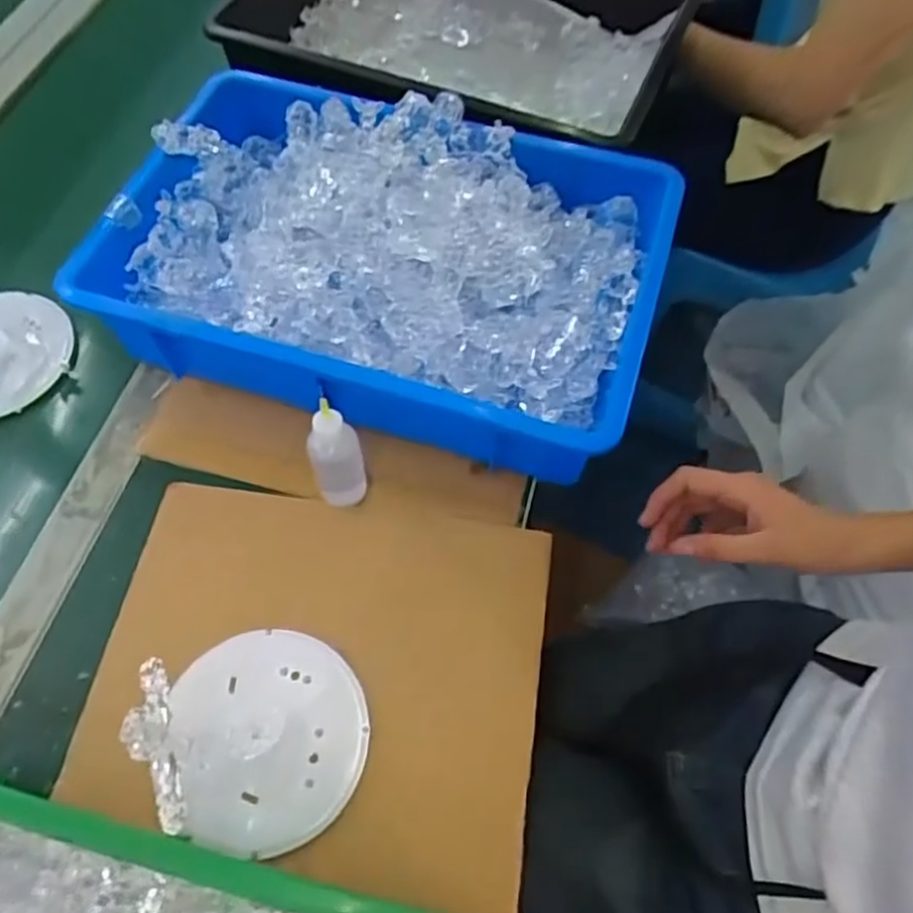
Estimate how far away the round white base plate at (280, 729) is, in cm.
43.8
